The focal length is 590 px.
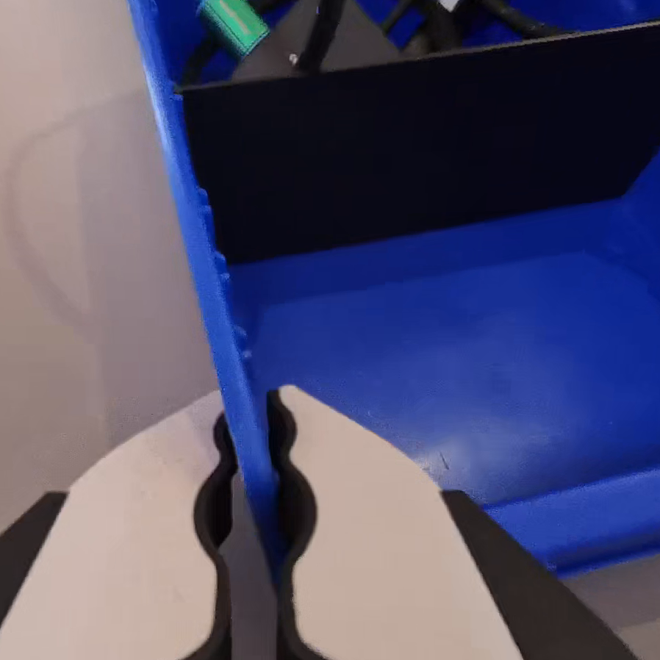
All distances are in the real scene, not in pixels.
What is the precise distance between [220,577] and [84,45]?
338 millimetres

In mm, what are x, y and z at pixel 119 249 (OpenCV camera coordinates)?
(-90, -31, 250)

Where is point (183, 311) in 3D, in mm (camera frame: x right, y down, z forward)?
(-59, -5, 233)

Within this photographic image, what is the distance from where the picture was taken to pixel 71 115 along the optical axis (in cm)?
29.9

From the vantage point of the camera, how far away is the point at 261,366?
0.22 metres

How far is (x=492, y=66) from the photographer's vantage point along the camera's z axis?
0.21 meters

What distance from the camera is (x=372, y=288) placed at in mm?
245

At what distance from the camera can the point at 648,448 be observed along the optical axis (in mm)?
216

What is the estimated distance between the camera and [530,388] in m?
0.23

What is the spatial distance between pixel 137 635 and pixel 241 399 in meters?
0.05

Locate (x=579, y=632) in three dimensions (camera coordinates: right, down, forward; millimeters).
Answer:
(30, 37, 70)

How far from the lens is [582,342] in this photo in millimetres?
241

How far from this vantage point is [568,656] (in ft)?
0.22

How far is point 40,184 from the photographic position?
0.27 m
